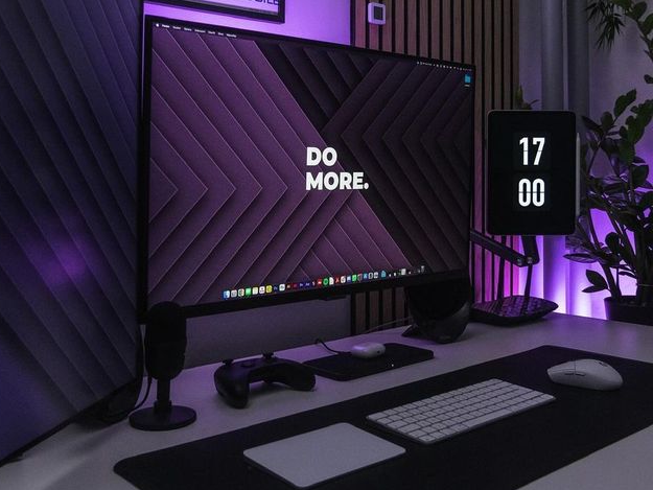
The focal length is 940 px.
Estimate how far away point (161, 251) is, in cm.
132.1
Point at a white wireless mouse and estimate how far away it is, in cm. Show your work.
Location: (586, 374)
Edge pixels: (547, 371), (623, 379)
Span in the image = √((623 − 547)² + (379 − 371)²) = 76 px
Physical span ≈ 11.0 cm
Depth = focal length × physical span / span in the image = 940 × 11.0 / 76 = 136.1 cm
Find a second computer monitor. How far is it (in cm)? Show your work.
Location: (297, 169)
Edge pixels: (143, 166), (469, 169)
Span in the image = √((469 − 143)² + (169 − 166)²) = 326 px
Physical span ≈ 50.7 cm
Depth = focal length × physical span / span in the image = 940 × 50.7 / 326 = 146.2 cm
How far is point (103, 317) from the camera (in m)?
1.19
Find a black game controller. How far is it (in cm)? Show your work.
Location: (258, 373)
Edge pixels: (215, 382), (311, 371)
Span in the image = √((311 − 215)² + (382 − 371)²) = 97 px
Physical span ≈ 14.2 cm
Depth = focal length × physical span / span in the image = 940 × 14.2 / 97 = 137.6 cm
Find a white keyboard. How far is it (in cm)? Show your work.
Location: (459, 411)
Edge pixels: (369, 421), (553, 396)
Span in the image = √((553 − 369)² + (421 − 396)²) = 186 px
Physical span ≈ 24.6 cm
Depth = focal length × physical span / span in the image = 940 × 24.6 / 186 = 124.3 cm
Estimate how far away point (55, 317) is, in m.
1.09
